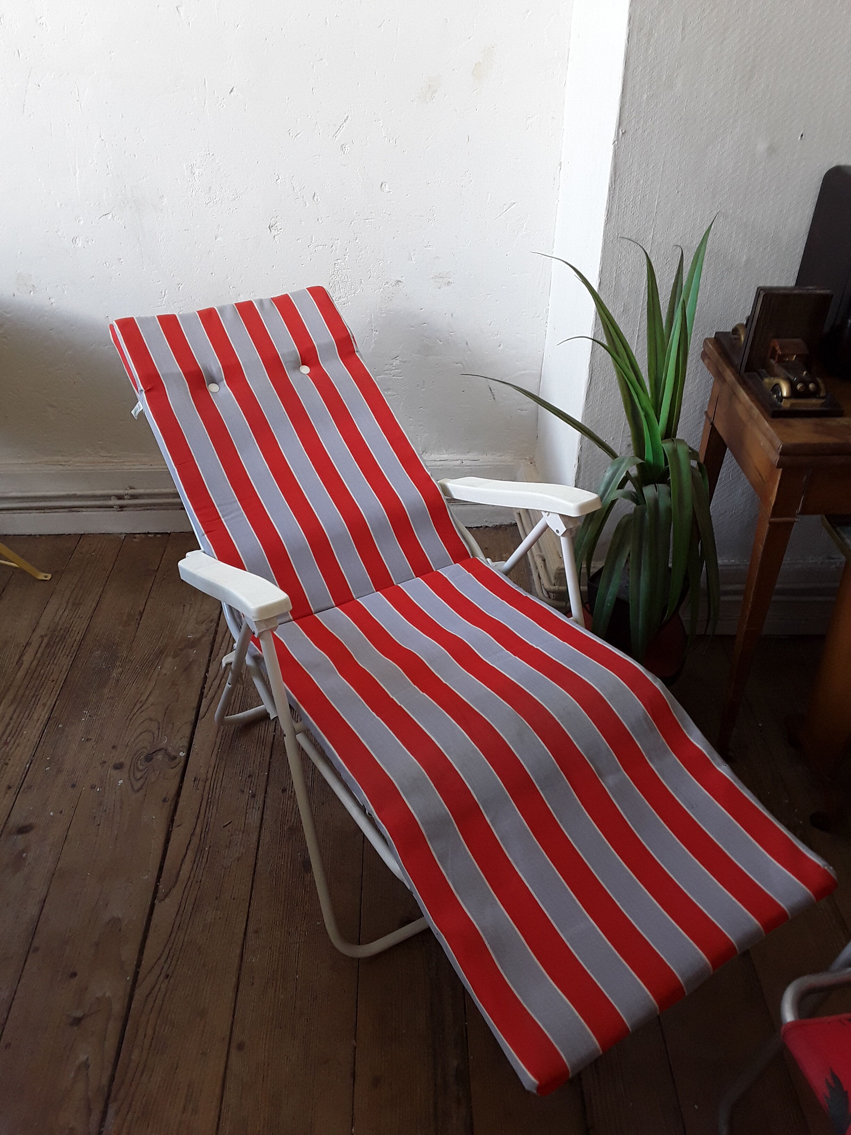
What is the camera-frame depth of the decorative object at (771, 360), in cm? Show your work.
Opposite edges: (778, 286), (778, 417)
Physical size across the line of sight ≈ 21.8 cm
Size in the image = 417 - 286 = 131 px
Focal length ≈ 880 px
Depth = focal length × physical size / size in the image = 880 × 21.8 / 131 = 146.4 cm
